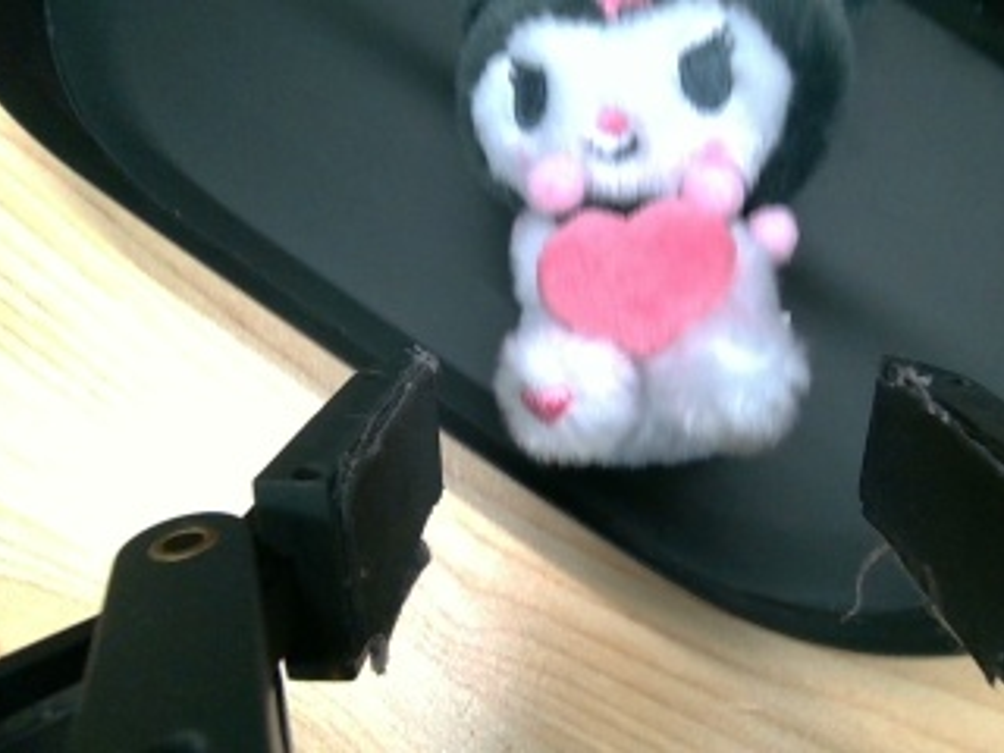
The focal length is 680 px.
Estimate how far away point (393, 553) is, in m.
0.080
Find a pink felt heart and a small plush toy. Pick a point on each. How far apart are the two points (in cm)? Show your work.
Pink felt heart: at (635, 274), depth ≈ 10.7 cm
Small plush toy: at (647, 105), depth ≈ 11.2 cm
Difference in the image plane ≈ 2.9 cm
Depth difference = 11.2 - 10.7 = 0.5 cm
Total distance = sqrt(difference in the image plane^2 + depth difference^2) = sqrt(2.9^2 + 0.5^2) = 2.9 cm
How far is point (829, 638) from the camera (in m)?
0.145
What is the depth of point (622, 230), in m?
0.110
